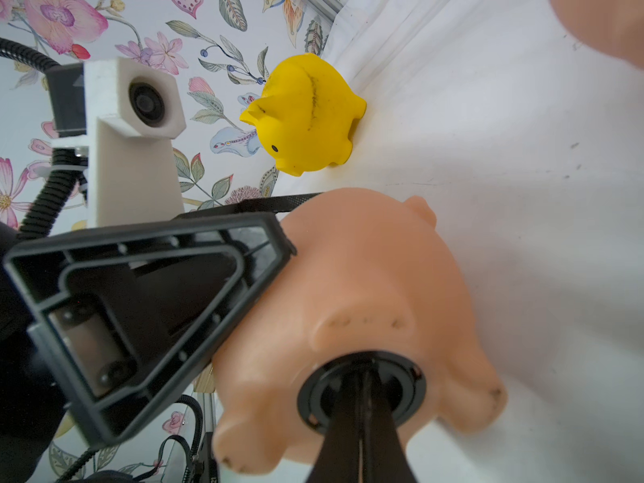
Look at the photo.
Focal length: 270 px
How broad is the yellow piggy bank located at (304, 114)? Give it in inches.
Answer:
about 4.0 inches
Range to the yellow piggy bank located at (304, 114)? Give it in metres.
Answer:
about 0.255 metres
